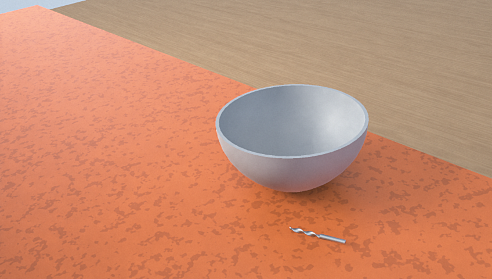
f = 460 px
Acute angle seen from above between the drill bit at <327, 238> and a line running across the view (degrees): 25
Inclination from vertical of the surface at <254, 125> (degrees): 30
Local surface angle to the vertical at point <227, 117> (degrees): 8
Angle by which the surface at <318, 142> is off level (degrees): 44
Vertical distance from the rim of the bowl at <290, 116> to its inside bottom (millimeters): 82
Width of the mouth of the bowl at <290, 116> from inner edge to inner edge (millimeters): 168
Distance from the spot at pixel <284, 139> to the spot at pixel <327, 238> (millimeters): 176
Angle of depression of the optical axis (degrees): 31
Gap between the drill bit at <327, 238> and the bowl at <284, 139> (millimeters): 41
